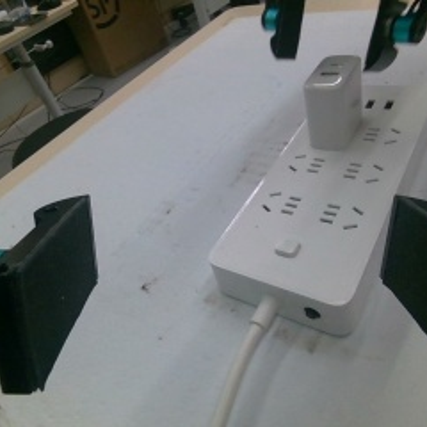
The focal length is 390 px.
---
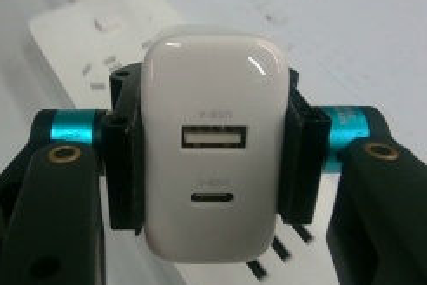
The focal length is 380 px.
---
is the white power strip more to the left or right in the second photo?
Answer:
Left.
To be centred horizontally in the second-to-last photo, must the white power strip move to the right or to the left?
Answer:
Left.
